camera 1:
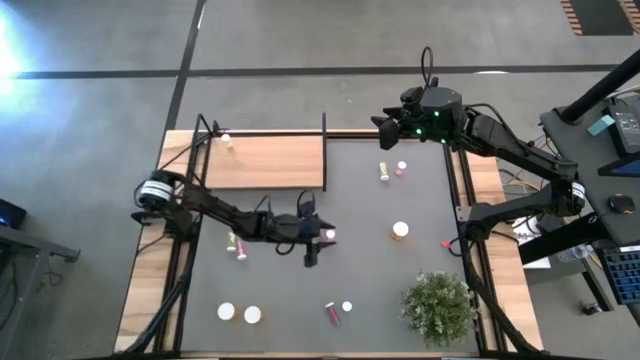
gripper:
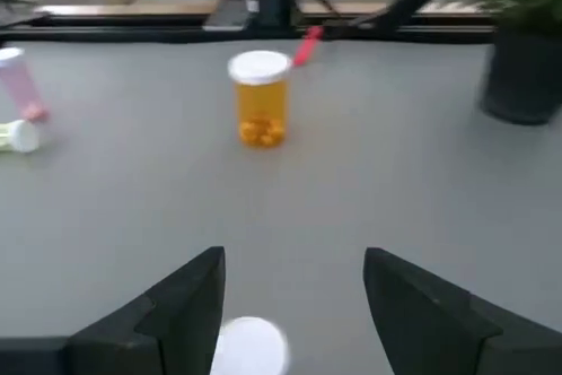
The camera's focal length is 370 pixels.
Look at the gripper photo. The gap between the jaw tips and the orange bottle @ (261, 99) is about 19 cm.
